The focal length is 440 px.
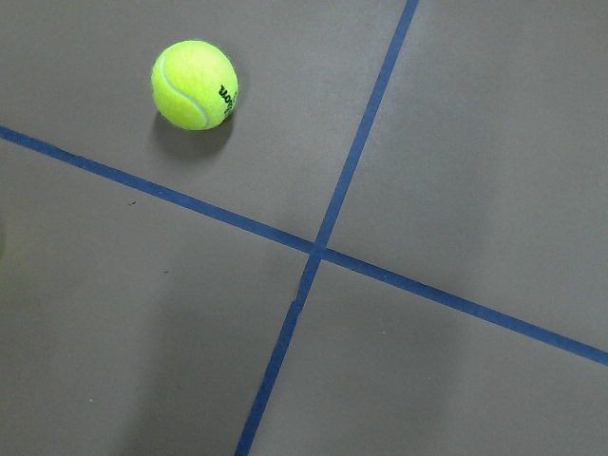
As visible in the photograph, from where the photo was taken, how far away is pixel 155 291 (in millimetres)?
353

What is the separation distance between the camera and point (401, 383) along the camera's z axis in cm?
34.3

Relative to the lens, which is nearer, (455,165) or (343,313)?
(343,313)

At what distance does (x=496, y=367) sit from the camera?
1.137 feet

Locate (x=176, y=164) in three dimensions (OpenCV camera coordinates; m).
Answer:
(-0.109, -0.052, 0.371)

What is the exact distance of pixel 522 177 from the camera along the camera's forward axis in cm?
37.4

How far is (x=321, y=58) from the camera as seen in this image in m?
0.39

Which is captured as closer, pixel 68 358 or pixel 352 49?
pixel 68 358

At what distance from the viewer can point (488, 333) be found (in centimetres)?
35.1

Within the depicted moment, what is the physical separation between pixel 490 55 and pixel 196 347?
357mm

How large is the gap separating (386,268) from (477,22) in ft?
0.79

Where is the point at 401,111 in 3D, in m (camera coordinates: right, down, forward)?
(0.084, -0.100, 0.382)

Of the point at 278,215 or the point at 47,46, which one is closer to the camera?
the point at 278,215

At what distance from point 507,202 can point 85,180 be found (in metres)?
0.35

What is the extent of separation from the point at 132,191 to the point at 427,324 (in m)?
0.27

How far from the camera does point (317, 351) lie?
0.35 meters

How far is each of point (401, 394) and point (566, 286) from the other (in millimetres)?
162

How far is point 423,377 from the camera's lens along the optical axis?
0.34 meters

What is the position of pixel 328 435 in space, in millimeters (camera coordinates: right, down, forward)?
(18, 160, 336)

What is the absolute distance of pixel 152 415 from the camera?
1.103 feet

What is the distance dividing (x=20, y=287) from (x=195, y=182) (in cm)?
16.2
